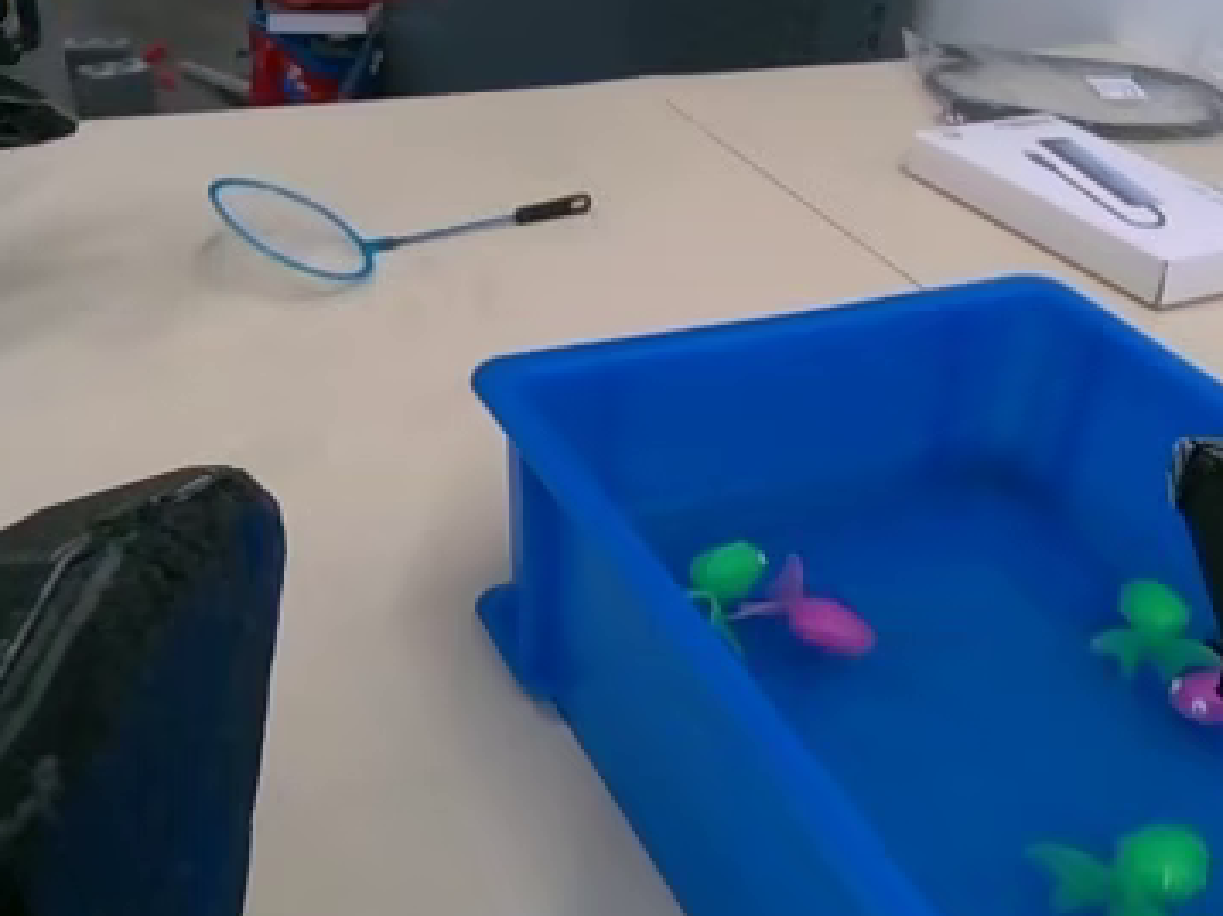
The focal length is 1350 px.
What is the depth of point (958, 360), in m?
0.39
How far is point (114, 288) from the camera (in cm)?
54.8
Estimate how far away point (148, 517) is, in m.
0.08
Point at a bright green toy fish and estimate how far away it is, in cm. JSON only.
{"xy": [1163, 866], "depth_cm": 29.0}
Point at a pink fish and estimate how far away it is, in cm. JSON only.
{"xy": [814, 620], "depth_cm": 36.2}
